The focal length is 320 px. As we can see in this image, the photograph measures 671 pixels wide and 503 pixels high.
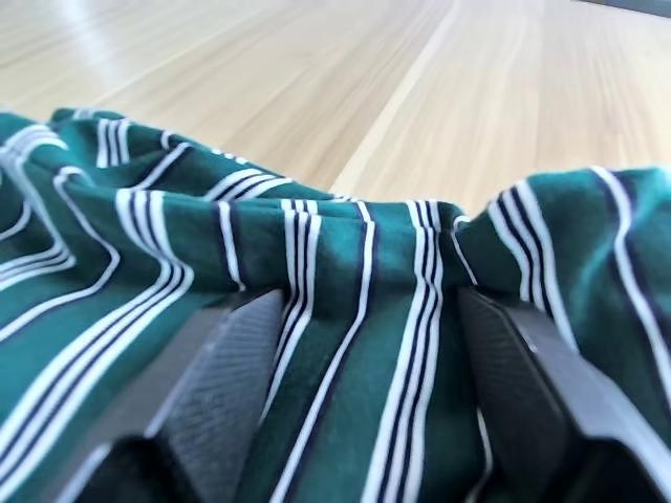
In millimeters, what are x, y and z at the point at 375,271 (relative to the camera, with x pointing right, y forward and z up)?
(12, 96, -1)

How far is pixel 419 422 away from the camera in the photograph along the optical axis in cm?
7.7

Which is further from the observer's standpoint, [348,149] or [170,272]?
[348,149]

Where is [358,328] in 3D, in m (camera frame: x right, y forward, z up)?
(0.006, 0.093, -0.018)

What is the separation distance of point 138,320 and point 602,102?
0.887ft

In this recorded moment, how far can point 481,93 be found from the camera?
199 millimetres

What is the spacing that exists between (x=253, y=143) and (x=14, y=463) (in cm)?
14.7

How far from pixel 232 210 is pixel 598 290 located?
96 mm

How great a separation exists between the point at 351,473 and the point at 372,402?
0.02 meters

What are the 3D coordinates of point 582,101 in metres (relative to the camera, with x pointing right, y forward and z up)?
(0.150, 0.194, 0.102)

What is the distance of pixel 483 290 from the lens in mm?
89

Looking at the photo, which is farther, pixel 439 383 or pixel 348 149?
pixel 348 149

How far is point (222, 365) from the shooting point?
0.210 feet

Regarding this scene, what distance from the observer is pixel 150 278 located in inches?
3.87

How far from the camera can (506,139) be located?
0.17 meters

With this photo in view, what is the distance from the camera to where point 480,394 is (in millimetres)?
81

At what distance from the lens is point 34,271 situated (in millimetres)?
97

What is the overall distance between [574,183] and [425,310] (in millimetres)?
48

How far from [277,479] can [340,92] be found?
0.655 ft

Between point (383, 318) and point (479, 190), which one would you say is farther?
point (479, 190)

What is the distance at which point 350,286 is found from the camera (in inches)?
3.74
